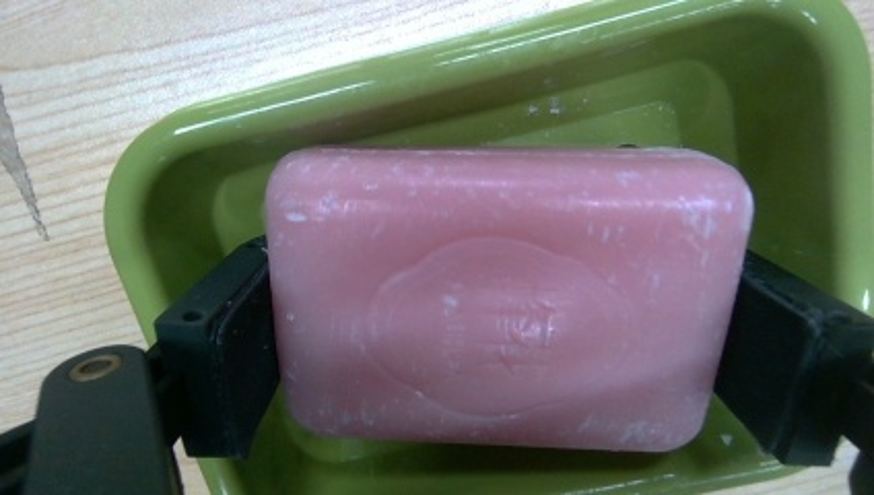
Prompt: Does the width of the pink soap bar exceed 10 cm? Return a boolean.
Response: False

Prompt: Horizontally in the photo, is the path from the pink soap bar to the green soap dish at (730, 77) to the right or to the left?
Response: Right

Prompt: The green soap dish at (730, 77) won't move. To reach it, does the pink soap bar go up or down in the image?
Response: Up

